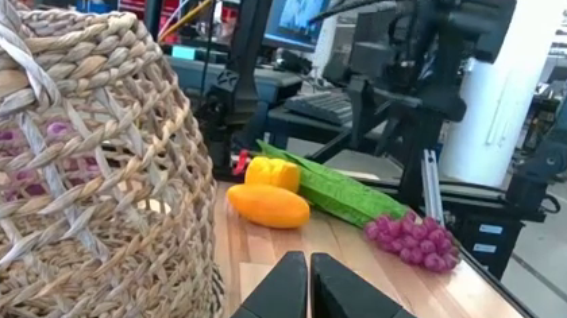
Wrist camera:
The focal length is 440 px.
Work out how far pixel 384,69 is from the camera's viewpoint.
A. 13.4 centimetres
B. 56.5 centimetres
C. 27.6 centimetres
B.
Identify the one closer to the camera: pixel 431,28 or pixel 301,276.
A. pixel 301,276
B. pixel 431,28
A.
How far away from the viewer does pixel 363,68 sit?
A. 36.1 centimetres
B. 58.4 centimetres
B.
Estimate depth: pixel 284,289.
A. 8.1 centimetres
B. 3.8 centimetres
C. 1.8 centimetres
A.
